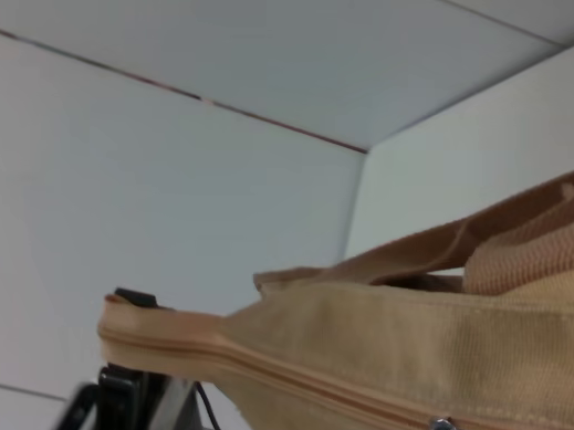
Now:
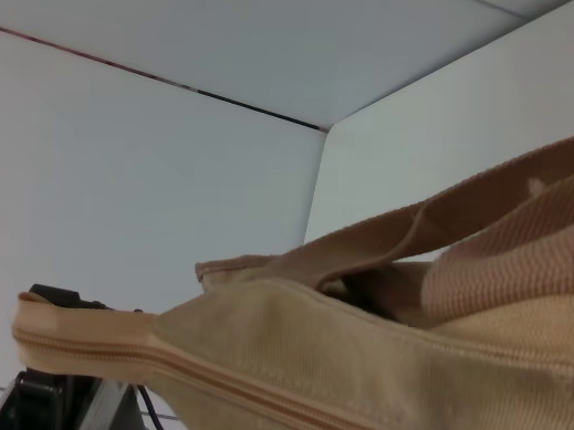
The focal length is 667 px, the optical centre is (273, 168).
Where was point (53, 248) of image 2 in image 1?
[104, 260]
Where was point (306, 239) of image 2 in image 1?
[349, 254]
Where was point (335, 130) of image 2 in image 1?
[375, 152]
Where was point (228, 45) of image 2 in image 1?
[273, 69]
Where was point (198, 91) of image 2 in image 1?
[245, 113]
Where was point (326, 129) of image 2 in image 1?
[366, 150]
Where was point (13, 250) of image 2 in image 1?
[68, 261]
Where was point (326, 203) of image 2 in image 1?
[366, 223]
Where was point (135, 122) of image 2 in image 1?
[183, 141]
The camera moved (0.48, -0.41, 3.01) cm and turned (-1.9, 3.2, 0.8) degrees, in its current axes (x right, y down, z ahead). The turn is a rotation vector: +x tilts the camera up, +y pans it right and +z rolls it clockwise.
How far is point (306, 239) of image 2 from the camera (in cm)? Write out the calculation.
Same point in image 1: (349, 254)
Lens distortion: small
Without the rotation = (349, 254) rotated by (1.9, -3.2, -0.8) degrees = (312, 230)
Parallax in y = 230 - 239 = -9 px, too small to triangulate
Depth by eye ≈ 86.6 cm
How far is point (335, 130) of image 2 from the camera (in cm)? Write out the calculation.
Same point in image 1: (375, 152)
Lens distortion: small
Without the rotation = (375, 152) rotated by (1.9, -3.2, -0.8) degrees = (337, 129)
Parallax in x = 337 - 335 = 2 px, too small to triangulate
Depth by eye ≈ 87.6 cm
